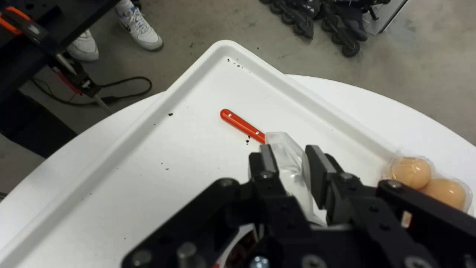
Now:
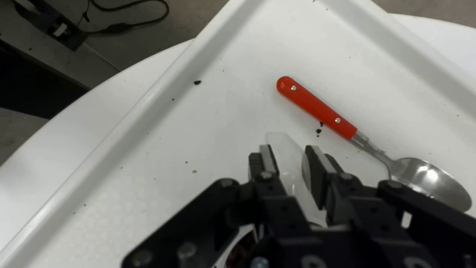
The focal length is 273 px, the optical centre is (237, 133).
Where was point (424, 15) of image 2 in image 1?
[356, 86]
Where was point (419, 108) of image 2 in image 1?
[309, 126]
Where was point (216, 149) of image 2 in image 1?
[182, 154]
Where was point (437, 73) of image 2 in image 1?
[314, 105]
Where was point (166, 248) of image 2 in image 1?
on the gripper
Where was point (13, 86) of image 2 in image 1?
[33, 130]
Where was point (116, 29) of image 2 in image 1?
[106, 101]
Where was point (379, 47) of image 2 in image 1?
[281, 92]
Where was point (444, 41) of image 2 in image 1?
[321, 89]
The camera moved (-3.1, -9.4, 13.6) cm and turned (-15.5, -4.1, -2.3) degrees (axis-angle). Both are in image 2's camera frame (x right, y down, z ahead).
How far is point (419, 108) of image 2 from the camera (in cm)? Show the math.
Match in image 1: (309, 126)
Lens distortion: small
Corrected for the turn = (309, 126) rotated by (15.5, 4.1, 2.3) degrees = (336, 52)
Shift in x = 336 - 419 = -83 px
Pixels from centre = 336 - 237 = 99 px
Depth = (focal length * move right - pixels from centre * move ahead) / shift = (273 * (-3.1) - 99 * 13.6) / (-83) = (-846.3 - 1346.4) / (-83) = -2192.7 / (-83) = 26.4 cm
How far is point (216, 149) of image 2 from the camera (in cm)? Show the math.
Match in image 1: (182, 154)
Lens distortion: small
Corrected for the turn = (182, 154) rotated by (15.5, 4.1, 2.3) degrees = (202, 78)
Shift in y = 78 - 149 = -71 px
Pixels from centre = 78 - 133 = -55 px
Depth = (focal length * move down - pixels from centre * move ahead) / shift = (273 * (-9.4) - (-55) * 13.6) / (-71) = (-2566.2 - (-748)) / (-71) = -1818.2 / (-71) = 25.6 cm
